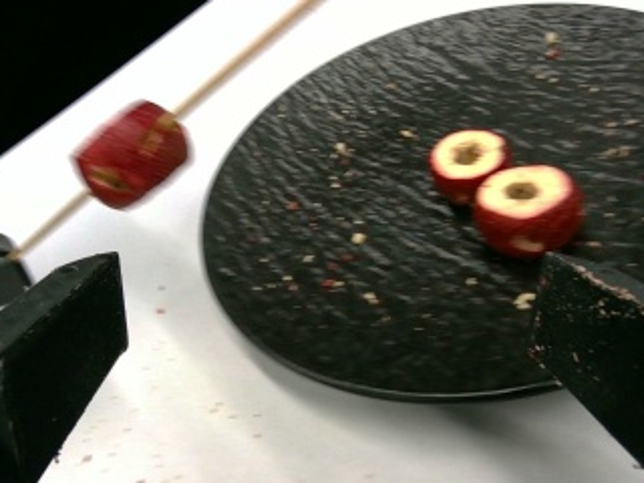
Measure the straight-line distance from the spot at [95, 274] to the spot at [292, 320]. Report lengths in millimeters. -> About 91mm apart.
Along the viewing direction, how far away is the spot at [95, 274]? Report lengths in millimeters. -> Roughly 76mm.
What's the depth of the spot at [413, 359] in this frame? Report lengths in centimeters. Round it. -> Depth: 13cm.
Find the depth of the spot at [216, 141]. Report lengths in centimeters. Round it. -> It's 30cm away.
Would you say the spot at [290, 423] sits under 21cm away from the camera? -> Yes
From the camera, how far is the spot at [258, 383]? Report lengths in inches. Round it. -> 7in, roughly.
